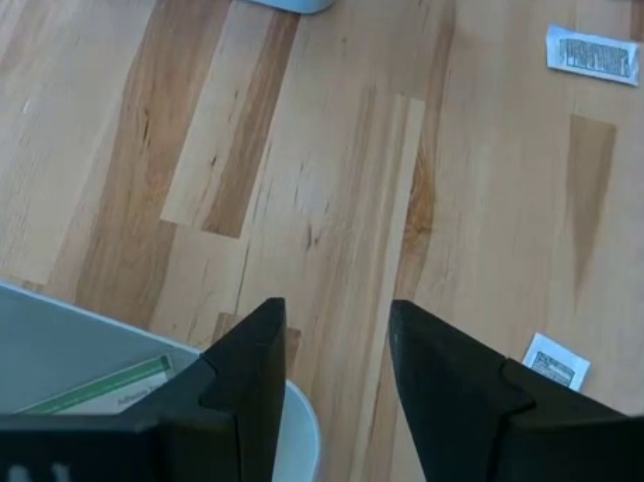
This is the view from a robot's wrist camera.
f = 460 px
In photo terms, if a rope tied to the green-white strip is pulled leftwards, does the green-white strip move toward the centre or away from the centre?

away from the centre

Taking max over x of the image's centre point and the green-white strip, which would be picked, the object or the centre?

the centre

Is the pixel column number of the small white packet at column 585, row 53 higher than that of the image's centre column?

yes

